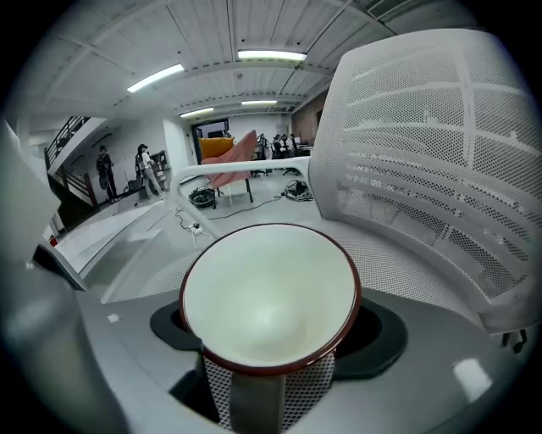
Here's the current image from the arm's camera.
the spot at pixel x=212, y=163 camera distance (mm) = 1298
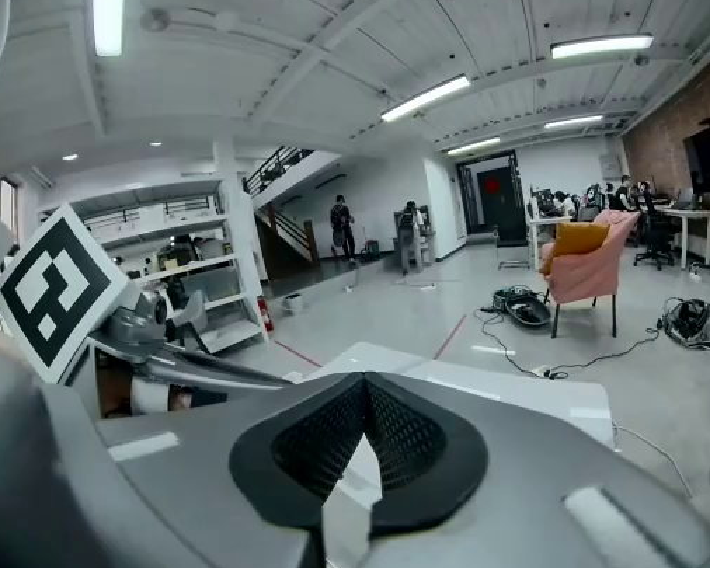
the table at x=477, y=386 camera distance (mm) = 592
